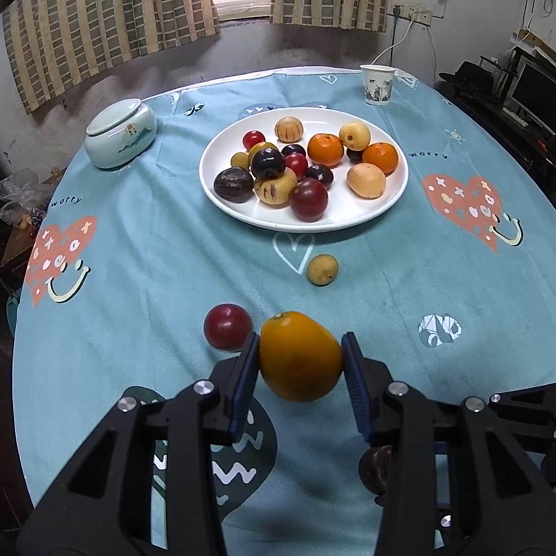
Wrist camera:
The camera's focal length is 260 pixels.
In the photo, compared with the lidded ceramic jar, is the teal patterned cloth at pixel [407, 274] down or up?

Down

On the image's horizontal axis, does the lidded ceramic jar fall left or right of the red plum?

Left

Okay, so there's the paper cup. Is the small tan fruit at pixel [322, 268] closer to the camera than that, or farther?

Closer

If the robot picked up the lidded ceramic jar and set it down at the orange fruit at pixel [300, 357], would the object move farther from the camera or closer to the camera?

Closer

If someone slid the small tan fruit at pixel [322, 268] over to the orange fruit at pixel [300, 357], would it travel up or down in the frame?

Down

